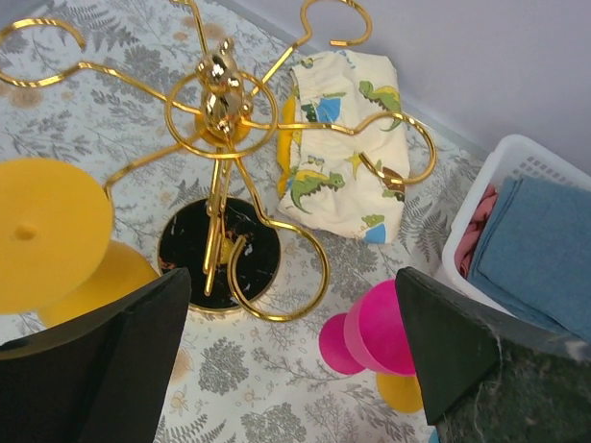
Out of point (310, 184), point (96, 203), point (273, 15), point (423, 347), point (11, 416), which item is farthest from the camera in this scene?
point (273, 15)

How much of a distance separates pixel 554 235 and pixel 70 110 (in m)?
0.687

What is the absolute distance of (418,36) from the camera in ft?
1.851

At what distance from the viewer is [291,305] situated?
0.479 metres

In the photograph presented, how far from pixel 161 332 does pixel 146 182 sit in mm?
434

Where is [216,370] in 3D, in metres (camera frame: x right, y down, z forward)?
(-0.092, 0.173, 0.433)

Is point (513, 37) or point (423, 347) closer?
point (423, 347)

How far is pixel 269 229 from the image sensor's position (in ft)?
1.616

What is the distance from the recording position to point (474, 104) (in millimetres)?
602

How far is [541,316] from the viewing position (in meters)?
0.504

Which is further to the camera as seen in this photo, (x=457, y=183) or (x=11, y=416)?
(x=457, y=183)

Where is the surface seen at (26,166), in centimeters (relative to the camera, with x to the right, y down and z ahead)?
(-12.9, -2.6, 17.8)

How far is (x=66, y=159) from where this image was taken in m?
0.503

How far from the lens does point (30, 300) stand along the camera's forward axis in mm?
156

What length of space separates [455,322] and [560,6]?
20.64 inches

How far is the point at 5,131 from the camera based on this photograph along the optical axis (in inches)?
19.80

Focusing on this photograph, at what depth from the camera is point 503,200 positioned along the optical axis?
510 mm

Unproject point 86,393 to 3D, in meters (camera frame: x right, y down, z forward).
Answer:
(-0.043, 0.035, 0.075)

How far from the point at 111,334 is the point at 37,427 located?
0.080 feet

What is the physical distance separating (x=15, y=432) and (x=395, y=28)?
64.2 cm

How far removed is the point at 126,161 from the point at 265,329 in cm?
29.6

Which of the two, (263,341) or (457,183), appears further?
(457,183)

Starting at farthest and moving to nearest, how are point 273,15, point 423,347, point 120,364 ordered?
point 273,15 > point 423,347 > point 120,364
